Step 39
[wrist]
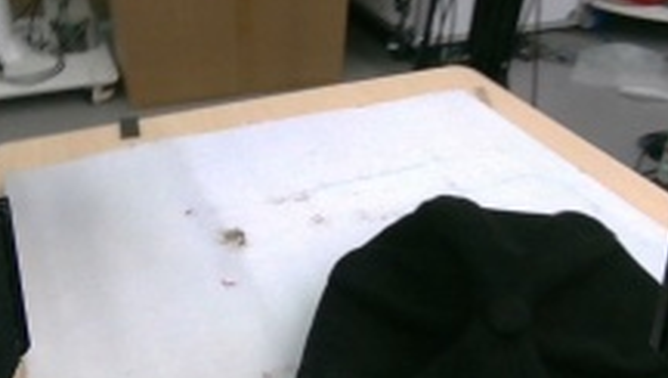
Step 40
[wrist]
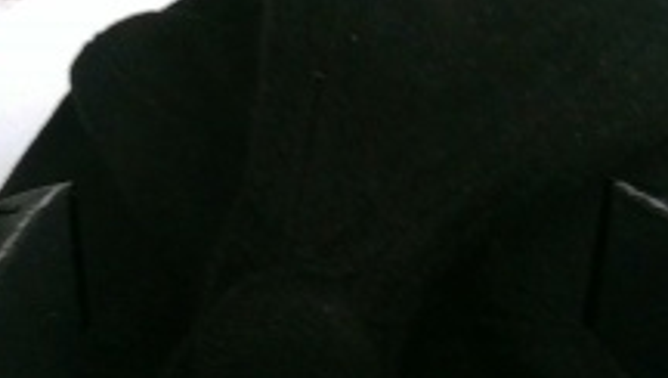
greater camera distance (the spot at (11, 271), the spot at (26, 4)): the spot at (26, 4)
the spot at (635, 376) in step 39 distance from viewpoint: 13.8 inches
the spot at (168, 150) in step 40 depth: 5.8 inches
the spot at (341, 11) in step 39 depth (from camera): 88.1 inches
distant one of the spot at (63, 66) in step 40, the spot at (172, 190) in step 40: the spot at (63, 66) in step 40
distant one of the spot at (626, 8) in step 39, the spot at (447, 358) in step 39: the spot at (626, 8) in step 39
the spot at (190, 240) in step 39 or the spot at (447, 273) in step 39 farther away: the spot at (190, 240) in step 39
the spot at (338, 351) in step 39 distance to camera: 14.8 inches
